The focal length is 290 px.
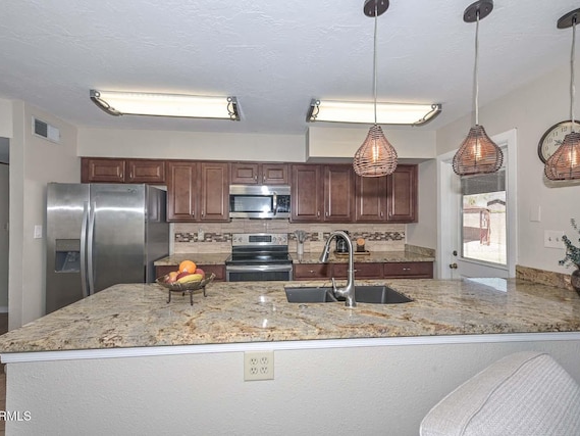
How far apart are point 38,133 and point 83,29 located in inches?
66.8

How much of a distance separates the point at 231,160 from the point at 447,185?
253 centimetres

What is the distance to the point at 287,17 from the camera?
4.91 ft

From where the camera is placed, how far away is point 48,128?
2.80 meters

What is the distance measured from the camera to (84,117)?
2955 mm

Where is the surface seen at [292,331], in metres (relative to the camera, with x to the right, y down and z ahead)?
(0.01, 0.46, 1.15)

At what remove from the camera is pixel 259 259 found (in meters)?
3.29

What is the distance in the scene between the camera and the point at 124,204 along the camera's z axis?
2.78 metres

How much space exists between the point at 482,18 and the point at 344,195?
230 centimetres

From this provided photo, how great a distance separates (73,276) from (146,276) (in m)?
0.65

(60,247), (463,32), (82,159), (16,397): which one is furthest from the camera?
(82,159)

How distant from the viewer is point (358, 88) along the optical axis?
2298 mm

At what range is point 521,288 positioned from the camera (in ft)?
6.20

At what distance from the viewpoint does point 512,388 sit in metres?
0.74

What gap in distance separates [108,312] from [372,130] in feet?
5.28

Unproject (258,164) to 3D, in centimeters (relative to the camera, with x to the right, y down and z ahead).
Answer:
(-40, -66, 357)

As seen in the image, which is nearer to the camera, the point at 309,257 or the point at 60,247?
the point at 60,247

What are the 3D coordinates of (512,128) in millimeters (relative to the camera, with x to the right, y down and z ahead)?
(1779, -718, 2335)

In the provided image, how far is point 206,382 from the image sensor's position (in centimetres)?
116

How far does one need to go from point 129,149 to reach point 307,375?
3.26 m

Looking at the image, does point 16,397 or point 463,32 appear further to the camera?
point 463,32

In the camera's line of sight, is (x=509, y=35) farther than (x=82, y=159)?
No

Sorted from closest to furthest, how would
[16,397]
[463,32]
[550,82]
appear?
[16,397]
[463,32]
[550,82]
